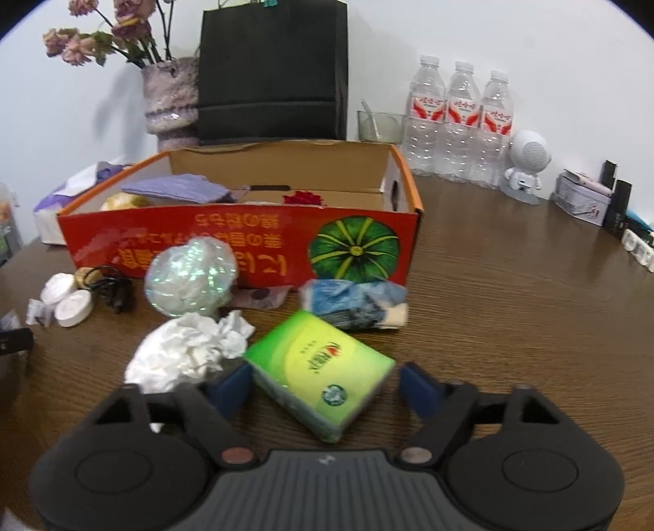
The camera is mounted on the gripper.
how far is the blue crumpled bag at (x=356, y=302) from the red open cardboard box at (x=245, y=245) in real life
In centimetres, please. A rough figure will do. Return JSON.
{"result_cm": 9}
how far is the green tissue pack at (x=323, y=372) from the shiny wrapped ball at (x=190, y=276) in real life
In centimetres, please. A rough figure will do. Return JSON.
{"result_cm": 9}
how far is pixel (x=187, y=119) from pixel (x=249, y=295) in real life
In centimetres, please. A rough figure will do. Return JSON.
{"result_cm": 47}
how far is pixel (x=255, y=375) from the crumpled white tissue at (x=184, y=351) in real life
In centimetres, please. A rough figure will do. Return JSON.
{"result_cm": 4}
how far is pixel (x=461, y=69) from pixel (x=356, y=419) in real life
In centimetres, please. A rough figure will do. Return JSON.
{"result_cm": 55}
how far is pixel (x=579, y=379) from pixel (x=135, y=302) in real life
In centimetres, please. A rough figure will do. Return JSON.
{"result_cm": 35}
